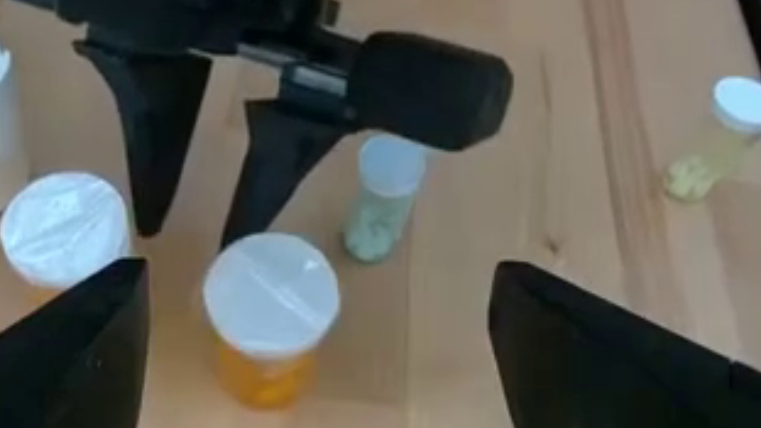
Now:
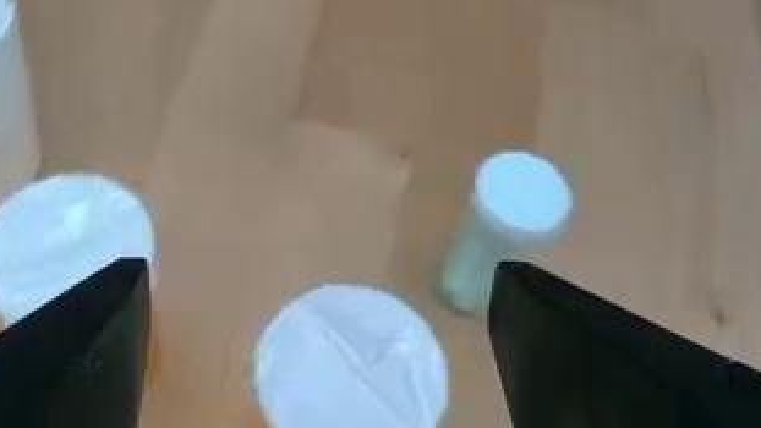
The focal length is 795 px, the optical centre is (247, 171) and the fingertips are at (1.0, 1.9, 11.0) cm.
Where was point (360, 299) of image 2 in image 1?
[277, 241]
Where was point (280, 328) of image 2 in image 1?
[220, 266]
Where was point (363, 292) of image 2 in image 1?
[278, 236]
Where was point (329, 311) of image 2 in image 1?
[253, 250]
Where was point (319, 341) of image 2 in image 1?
[247, 269]
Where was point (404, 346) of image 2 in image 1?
[308, 270]
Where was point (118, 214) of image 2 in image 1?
[101, 197]
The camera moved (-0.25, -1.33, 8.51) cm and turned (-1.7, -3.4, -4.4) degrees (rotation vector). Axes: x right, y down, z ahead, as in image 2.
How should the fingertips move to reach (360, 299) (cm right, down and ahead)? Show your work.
In image 1: (277, 241)
Lens distortion: small
Without the rotation = (277, 241) rotated by (1.7, 3.4, 4.4) degrees = (320, 221)
Shift in y = 221 - 299 = -78 px
Pixels from centre = 221 - 171 = 50 px
Depth = (focal length * move down - pixels from centre * move ahead) / shift = (795 * (-1.33) - 50 * 8.51) / (-78) = (-1057.35 - 425.5) / (-78) = -1482.85 / (-78) = 19.0 cm
Right of the camera = (x - centre x) * depth / focal length = (360 - 247) * 19.0 / 795 = 2.7 cm
Down from the camera = (y - centre y) * depth / focal length = (299 - 171) * 19.0 / 795 = 3.1 cm
Offset = (right, down, depth) - fingertips = (2.7, 3.1, 19.0) - (1.0, 1.9, 11.0) = (1.7, 1.2, 8.0) cm
Between the fingers? no
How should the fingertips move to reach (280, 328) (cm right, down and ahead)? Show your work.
In image 1: (220, 266)
Lens distortion: small
Without the rotation = (220, 266) rotated by (1.7, 3.4, 4.4) degrees = (261, 242)
Shift in y = 242 - 328 = -86 px
Pixels from centre = 242 - 171 = 71 px
Depth = (focal length * move down - pixels from centre * move ahead) / shift = (795 * (-1.33) - 71 * 8.51) / (-86) = (-1057.35 - 604.21) / (-86) = -1661.56 / (-86) = 19.3 cm
Right of the camera = (x - centre x) * depth / focal length = (280 - 247) * 19.3 / 795 = 0.8 cm
Down from the camera = (y - centre y) * depth / focal length = (328 - 171) * 19.3 / 795 = 3.8 cm
Offset = (right, down, depth) - fingertips = (0.8, 3.8, 19.3) - (1.0, 1.9, 11.0) = (-0.2, 1.9, 8.3) cm
Between the fingers? no
